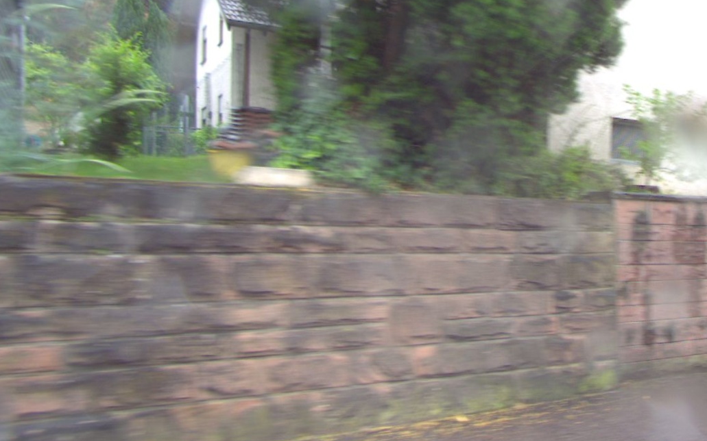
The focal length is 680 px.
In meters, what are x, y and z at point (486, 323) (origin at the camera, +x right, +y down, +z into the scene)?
(0.94, 0.70, 4.64)

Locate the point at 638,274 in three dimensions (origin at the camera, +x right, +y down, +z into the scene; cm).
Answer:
(236, 43, 532)

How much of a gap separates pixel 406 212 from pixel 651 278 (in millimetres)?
2371

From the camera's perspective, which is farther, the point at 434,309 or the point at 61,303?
the point at 434,309

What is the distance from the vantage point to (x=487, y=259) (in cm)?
469

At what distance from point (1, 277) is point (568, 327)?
3599mm

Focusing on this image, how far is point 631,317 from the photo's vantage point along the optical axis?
5.30 metres

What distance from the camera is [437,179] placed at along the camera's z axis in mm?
4949

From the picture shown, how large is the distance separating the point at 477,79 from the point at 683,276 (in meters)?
2.63

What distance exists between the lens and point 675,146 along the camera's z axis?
7.02m

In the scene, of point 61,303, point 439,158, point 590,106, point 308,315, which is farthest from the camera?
point 590,106

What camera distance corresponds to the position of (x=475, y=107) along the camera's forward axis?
4.59m

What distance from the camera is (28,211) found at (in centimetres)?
371

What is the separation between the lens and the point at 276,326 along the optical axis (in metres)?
4.13

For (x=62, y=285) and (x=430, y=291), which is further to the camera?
(x=430, y=291)

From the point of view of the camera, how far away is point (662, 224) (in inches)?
213

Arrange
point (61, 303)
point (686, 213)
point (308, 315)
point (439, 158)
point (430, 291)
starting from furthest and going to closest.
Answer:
point (686, 213)
point (439, 158)
point (430, 291)
point (308, 315)
point (61, 303)

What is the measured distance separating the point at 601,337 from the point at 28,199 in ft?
12.8

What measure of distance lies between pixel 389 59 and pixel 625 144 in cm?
340

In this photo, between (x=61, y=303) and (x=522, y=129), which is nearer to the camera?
(x=61, y=303)

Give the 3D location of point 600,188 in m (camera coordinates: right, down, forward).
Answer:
(2.13, -0.27, 5.61)

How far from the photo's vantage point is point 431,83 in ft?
16.8

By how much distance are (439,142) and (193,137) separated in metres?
14.0
